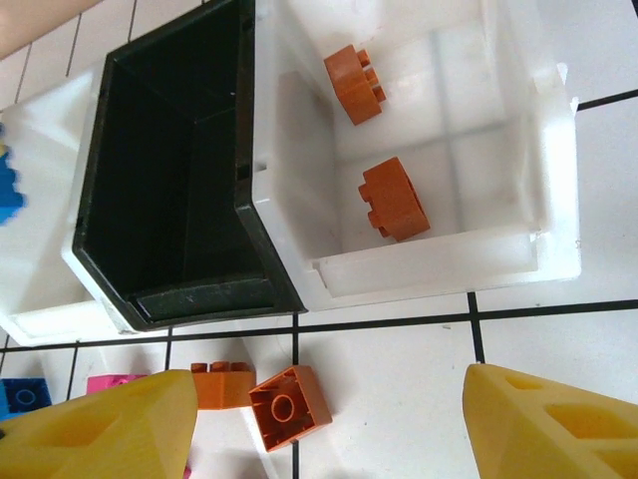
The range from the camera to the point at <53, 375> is 0.315 metres.
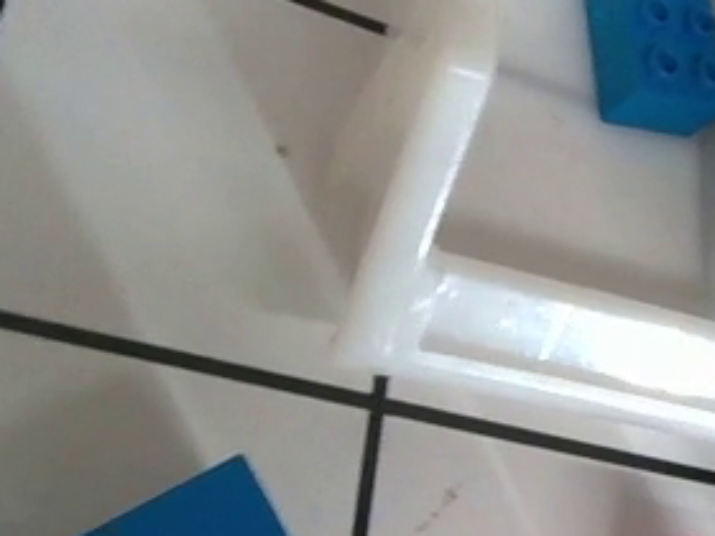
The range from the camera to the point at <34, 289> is 0.218 metres.
